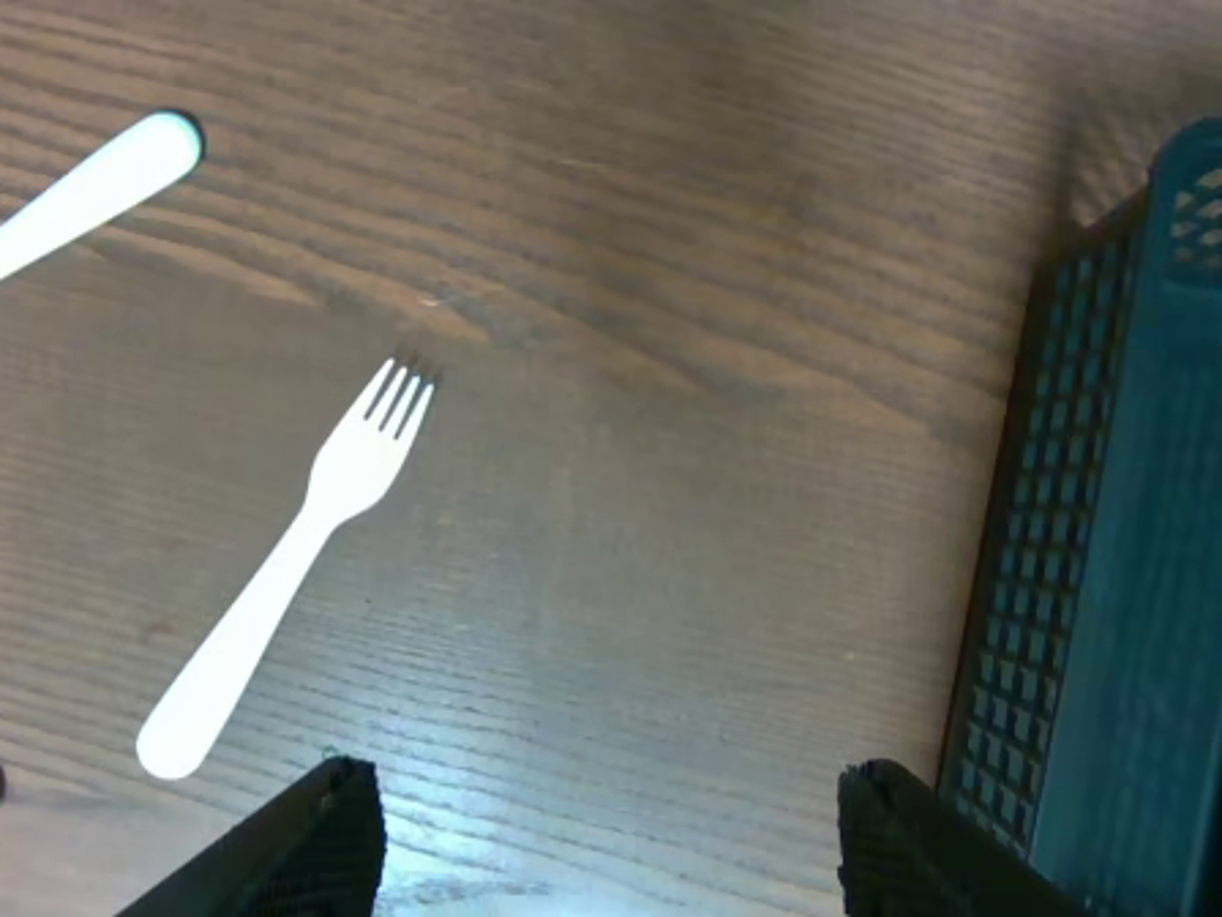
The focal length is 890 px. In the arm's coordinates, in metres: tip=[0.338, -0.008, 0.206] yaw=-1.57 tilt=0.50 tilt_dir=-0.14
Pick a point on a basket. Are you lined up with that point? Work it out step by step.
Basket: pixel (1206, 719)
Spot straight below the gripper: (547, 610)
Offset right in the picture ≈ 0.240 m
Offset up in the picture ≈ -0.038 m
Picture right, in the arm's axes = (cos(yaw), sin(yaw)) = (cos(-1.57), sin(-1.57)) = (0.001, -1.000)
Picture up, in the arm's axes = (-sin(yaw), cos(yaw)) = (1.000, 0.001)
Move = offset right × picture right + offset up × picture up = 0.240 × (0.001, -1.000) + (-0.038) × (1.000, 0.001) = (-0.038, -0.240) m
New position = tip + move = (0.338, -0.008) + (-0.038, -0.240) = (0.300, -0.248) m
Distance to move = √((-0.038)² + (-0.240)²) = 0.243 m
Lined up (within 0.02 m)? 0.243 ≥ 0.02, so no
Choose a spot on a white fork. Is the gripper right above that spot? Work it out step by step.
White fork: pixel (364, 451)
Spot straight below the gripper: (547, 610)
Offset right in the picture ≈ -0.063 m
Offset up in the picture ≈ 0.055 m
Picture right, in the arm's axes = (cos(yaw), sin(yaw)) = (cos(-1.57), sin(-1.57)) = (0.001, -1.000)
Picture up, in the arm's axes = (-sin(yaw), cos(yaw)) = (1.000, 0.001)
Move = offset right × picture right + offset up × picture up = -0.063 × (0.001, -1.000) + 0.055 × (1.000, 0.001) = (0.055, 0.063) m
New position = tip + move = (0.338, -0.008) + (0.055, 0.063) = (0.393, 0.055) m
Distance to move = √(0.055² + 0.063²) = 0.084 m
Lined up (within 0.02 m)? 0.084 ≥ 0.02, so no
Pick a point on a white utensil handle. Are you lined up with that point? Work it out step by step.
White utensil handle: pixel (175, 738)
Spot straight below the gripper: (547, 610)
Offset right in the picture ≈ -0.126 m
Offset up in the picture ≈ -0.044 m
Picture right, in the arm's axes = (cos(yaw), sin(yaw)) = (cos(-1.57), sin(-1.57)) = (0.001, -1.000)
Picture up, in the arm's axes = (-sin(yaw), cos(yaw)) = (1.000, 0.001)
Move = offset right × picture right + offset up × picture up = -0.126 × (0.001, -1.000) + (-0.044) × (1.000, 0.001) = (-0.044, 0.126) m
New position = tip + move = (0.338, -0.008) + (-0.044, 0.126) = (0.294, 0.118) m
Distance to move = √((-0.044)² + 0.126²) = 0.133 m
Lined up (within 0.02 m)? 0.133 ≥ 0.02, so no
